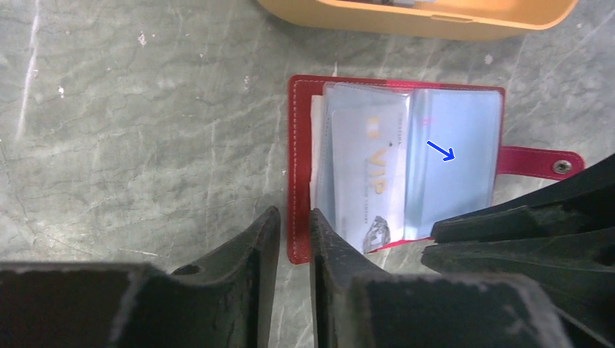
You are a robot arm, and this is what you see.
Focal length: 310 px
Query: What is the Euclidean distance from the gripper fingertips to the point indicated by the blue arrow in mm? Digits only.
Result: 116
